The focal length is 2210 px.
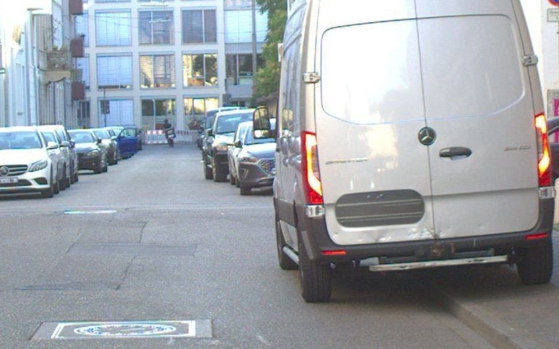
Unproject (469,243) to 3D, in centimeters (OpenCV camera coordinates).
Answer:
(145, 52, 1699)

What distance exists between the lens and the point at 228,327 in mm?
15703

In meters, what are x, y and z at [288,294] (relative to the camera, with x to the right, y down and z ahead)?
(0.08, 1.00, 18.57)

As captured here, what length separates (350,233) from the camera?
17019mm

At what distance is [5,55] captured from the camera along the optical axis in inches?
2959

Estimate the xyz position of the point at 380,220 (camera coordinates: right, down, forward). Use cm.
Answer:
(77, 35, 1704)

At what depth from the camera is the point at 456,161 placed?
55.8 ft

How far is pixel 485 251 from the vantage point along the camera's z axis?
1705cm

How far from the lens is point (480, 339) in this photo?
1507 cm

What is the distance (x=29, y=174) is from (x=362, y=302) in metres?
26.2

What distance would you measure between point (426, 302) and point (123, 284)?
127 inches

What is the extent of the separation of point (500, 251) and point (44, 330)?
3.66 m

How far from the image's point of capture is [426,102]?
17.0 metres

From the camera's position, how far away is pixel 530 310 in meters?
16.1

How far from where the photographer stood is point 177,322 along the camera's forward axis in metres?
16.2
